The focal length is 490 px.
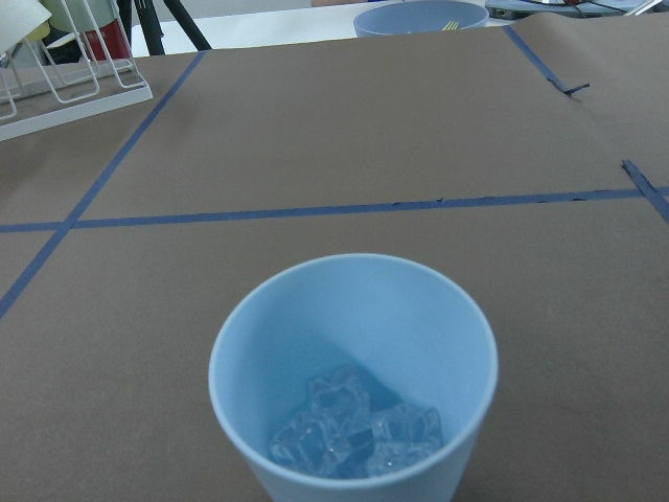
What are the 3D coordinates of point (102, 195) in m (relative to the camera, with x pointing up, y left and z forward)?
(0.046, 0.183, 0.384)

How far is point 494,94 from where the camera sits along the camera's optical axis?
1.517ft

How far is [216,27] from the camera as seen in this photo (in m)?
1.165

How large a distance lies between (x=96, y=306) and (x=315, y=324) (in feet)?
0.570

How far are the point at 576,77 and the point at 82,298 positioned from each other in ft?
1.557

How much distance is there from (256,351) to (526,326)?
0.148 meters

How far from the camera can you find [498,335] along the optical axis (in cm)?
23.9

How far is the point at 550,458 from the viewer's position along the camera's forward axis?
0.189m

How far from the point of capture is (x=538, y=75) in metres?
0.489

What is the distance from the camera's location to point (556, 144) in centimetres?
37.8

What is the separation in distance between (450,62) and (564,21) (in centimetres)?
19.7

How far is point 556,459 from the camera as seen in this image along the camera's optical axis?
7.43 inches

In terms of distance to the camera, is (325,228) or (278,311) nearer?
(278,311)

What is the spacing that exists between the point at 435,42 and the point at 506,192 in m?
0.346

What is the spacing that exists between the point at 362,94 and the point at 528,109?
160 mm

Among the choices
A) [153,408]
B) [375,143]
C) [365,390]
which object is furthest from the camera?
[375,143]

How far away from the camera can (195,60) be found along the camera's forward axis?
63.7cm

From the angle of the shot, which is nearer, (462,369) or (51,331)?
(462,369)

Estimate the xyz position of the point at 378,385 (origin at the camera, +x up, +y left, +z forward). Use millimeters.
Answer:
(-50, -17, 185)

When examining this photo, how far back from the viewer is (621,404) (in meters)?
0.204

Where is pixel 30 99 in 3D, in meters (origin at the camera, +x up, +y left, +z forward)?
(0.175, 0.346, 0.551)

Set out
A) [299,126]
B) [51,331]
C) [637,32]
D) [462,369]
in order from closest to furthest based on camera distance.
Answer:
[462,369] → [51,331] → [299,126] → [637,32]

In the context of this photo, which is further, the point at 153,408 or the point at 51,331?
the point at 51,331
